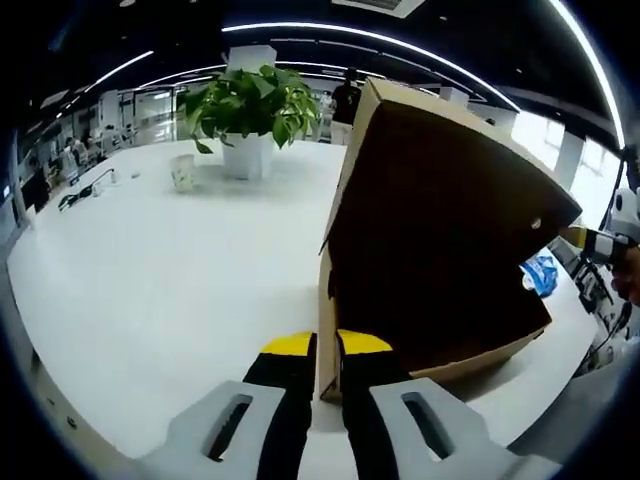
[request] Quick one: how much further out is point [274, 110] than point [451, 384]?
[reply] Just about 0.230 m.
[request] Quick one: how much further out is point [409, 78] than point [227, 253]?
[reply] Just about 4.533 m.
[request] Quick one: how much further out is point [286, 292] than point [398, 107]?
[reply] Just about 0.186 m.
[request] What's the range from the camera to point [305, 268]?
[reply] Maybe 0.293 m.
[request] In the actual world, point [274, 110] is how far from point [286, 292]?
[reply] Roughly 0.385 m.
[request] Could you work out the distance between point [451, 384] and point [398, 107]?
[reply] Roughly 0.267 m in a straight line.
